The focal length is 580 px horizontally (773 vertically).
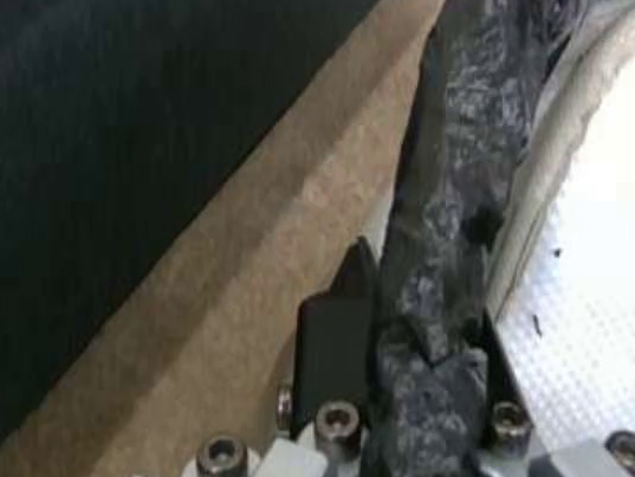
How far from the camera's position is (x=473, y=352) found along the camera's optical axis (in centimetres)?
9.8

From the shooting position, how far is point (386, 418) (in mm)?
90

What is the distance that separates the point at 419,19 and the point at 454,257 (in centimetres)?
63.2

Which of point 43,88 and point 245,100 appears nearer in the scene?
point 43,88

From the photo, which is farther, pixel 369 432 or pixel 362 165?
pixel 362 165

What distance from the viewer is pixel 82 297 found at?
219mm

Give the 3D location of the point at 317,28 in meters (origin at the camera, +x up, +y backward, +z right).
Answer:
(0.080, -0.303, 0.000)

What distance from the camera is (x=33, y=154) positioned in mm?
165

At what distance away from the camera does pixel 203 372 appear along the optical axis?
0.429 m

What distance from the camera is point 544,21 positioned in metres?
0.117

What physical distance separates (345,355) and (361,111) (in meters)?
0.515

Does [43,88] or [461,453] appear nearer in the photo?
[461,453]

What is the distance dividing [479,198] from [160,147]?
0.483 ft

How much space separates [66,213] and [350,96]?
0.452 meters

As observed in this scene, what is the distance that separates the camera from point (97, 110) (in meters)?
0.180

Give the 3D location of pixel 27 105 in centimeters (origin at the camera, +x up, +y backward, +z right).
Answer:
(2.6, -15.6, -7.7)

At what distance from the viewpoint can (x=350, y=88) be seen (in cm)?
61.7

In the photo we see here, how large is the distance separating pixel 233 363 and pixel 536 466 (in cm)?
36.9

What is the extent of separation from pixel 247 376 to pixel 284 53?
21.4 cm

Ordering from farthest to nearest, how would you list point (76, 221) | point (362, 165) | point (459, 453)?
1. point (362, 165)
2. point (76, 221)
3. point (459, 453)

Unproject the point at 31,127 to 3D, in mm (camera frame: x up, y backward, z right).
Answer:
(22, -160, -77)

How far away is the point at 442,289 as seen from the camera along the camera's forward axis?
0.322 feet

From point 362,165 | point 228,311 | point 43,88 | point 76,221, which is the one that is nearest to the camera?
point 43,88
